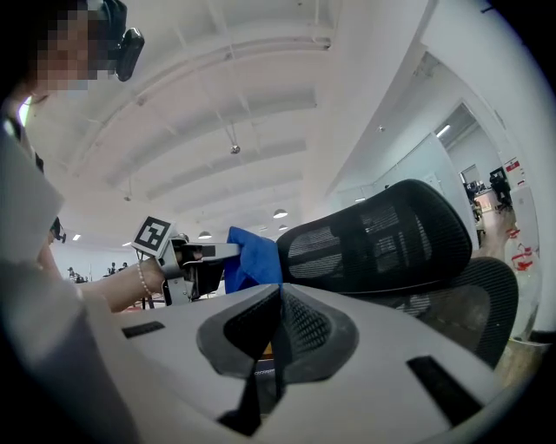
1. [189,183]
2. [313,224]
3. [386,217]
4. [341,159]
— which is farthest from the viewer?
[189,183]

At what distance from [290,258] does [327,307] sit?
0.761ft

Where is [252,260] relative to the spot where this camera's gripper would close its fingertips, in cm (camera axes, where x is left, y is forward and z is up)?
(4.5, 12.3, -1.8)

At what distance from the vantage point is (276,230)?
708.1 centimetres

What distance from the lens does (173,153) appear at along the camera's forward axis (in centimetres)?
244.4

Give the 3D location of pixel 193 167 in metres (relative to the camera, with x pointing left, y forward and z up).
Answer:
(2.432, 3.103, 1.501)

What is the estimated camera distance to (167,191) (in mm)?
3451

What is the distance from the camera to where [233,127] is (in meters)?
2.29

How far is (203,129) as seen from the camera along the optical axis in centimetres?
219.9

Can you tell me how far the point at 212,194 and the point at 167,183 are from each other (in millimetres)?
1544

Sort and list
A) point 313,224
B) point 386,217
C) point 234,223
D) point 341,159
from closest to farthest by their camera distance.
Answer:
1. point 386,217
2. point 313,224
3. point 341,159
4. point 234,223

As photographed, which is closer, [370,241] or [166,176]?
[370,241]

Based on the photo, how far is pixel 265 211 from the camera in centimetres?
615.1

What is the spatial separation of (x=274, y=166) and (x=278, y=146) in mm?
750

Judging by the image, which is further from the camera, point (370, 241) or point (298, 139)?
point (298, 139)

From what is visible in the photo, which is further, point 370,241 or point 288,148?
point 288,148

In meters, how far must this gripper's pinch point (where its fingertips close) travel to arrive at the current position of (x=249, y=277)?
0.12

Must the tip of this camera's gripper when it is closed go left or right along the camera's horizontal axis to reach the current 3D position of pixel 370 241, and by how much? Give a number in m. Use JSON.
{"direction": "right", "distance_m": 0.154}

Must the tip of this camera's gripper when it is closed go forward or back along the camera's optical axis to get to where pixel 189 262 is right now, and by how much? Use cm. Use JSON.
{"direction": "forward", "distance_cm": 8.7}

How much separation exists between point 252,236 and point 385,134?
3.73 m

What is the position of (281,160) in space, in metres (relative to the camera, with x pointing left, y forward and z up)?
(-0.028, 3.778, 1.855)

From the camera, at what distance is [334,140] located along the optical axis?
200.1 cm

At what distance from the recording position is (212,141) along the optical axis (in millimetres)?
2589

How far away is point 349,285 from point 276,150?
3813 millimetres

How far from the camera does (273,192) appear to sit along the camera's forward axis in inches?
202.32

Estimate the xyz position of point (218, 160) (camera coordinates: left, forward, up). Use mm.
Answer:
(1696, 3187, 1658)

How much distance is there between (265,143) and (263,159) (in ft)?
1.88
